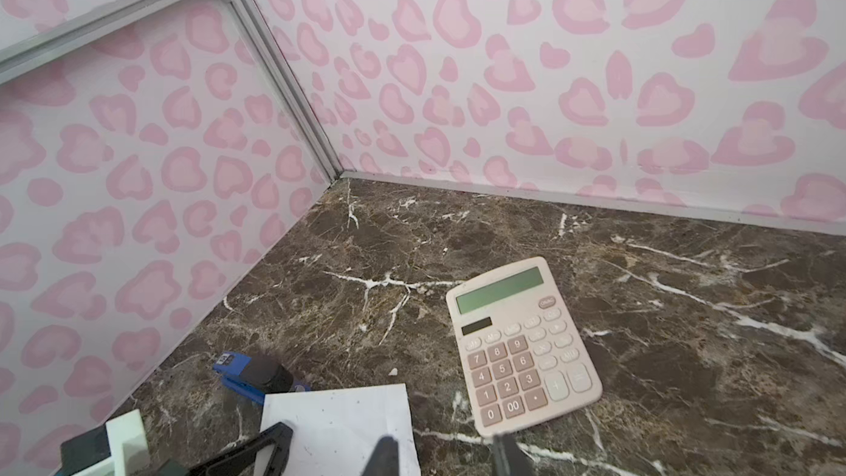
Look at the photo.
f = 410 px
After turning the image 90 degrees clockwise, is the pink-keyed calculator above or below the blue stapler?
Below
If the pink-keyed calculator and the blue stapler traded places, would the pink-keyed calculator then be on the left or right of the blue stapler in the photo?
Left
